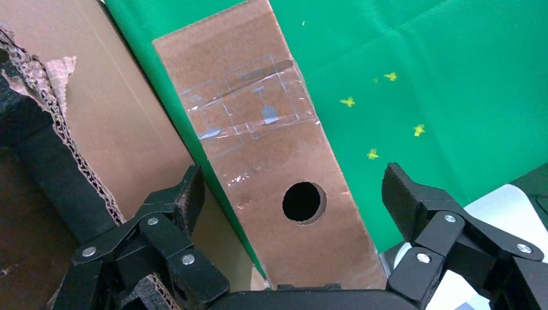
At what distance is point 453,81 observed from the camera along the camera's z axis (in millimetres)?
371

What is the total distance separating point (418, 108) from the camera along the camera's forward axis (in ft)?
1.23

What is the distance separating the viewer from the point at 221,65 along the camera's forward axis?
0.413 feet

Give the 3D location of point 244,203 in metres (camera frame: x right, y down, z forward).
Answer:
(-0.014, 0.021, 0.134)

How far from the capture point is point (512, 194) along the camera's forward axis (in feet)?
1.38

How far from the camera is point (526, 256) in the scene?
8.8 centimetres

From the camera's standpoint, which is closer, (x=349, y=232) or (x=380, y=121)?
(x=349, y=232)

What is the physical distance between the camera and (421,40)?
1.171ft

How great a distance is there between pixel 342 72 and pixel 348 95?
1.24 inches

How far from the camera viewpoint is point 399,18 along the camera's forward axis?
0.35m

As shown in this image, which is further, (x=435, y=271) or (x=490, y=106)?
(x=490, y=106)

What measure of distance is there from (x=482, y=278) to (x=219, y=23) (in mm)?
143

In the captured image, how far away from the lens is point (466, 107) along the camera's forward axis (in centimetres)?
37.9

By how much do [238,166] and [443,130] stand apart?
35.6 centimetres

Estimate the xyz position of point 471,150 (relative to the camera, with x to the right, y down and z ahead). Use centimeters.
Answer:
(27.7, -1.1, 39.3)

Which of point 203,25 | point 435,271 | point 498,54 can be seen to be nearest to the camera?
point 435,271

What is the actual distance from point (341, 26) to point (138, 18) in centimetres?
24.1
